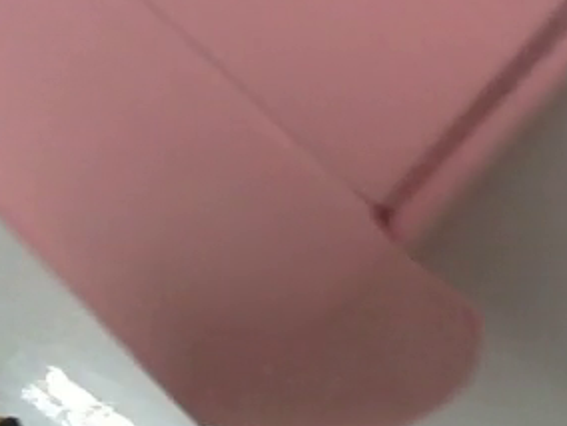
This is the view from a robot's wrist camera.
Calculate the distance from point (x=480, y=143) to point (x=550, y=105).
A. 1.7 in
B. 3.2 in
A. 1.7 in
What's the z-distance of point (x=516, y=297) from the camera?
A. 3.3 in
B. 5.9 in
B. 5.9 in
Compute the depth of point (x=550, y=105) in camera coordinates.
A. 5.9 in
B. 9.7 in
A. 5.9 in
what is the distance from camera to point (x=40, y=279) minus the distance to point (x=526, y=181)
1.0 in
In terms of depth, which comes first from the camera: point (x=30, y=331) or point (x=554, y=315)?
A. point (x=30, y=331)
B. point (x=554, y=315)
B. point (x=554, y=315)
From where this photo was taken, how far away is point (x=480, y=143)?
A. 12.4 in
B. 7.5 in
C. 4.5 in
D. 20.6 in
C. 4.5 in
